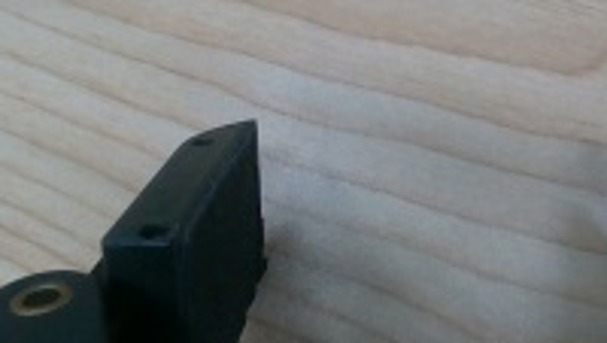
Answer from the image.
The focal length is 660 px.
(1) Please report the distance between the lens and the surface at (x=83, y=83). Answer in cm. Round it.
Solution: About 13 cm
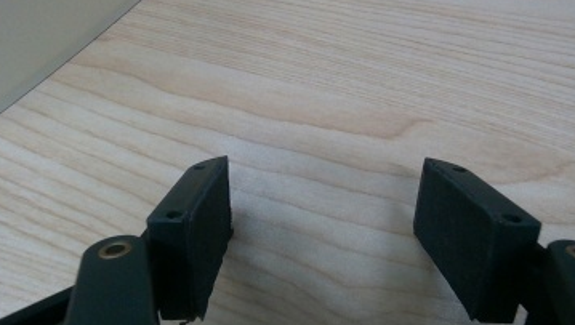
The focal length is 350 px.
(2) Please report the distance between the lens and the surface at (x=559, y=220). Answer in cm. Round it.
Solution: About 11 cm
